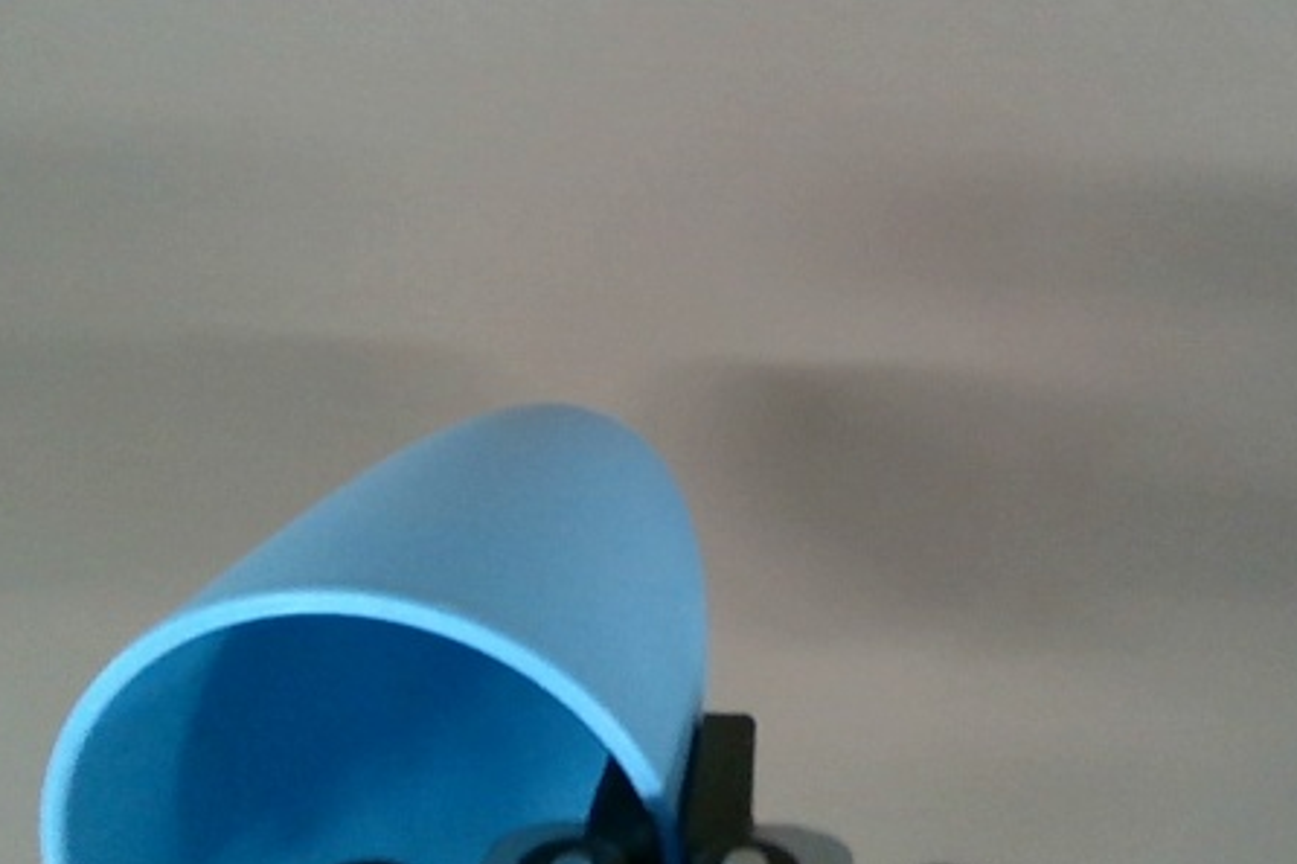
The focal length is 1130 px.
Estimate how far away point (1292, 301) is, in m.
0.301
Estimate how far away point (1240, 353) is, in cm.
30.7
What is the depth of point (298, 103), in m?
0.301
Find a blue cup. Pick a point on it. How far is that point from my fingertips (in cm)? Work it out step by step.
Where the fingertips would meet: pixel (692, 783), depth ≈ 16.4 cm
Blue cup: pixel (414, 682), depth ≈ 19.6 cm
Forward = object depth - fingertip depth = 19.6 - 16.4 = 3.2 cm
Right of the fingertips ≈ -5.1 cm
Down from the fingertips ≈ -0.6 cm
Straight-line distance = √(forward² + right² + down²) = √(3.2² + (-5.1)² + (-0.6)²) = 6.1 cm
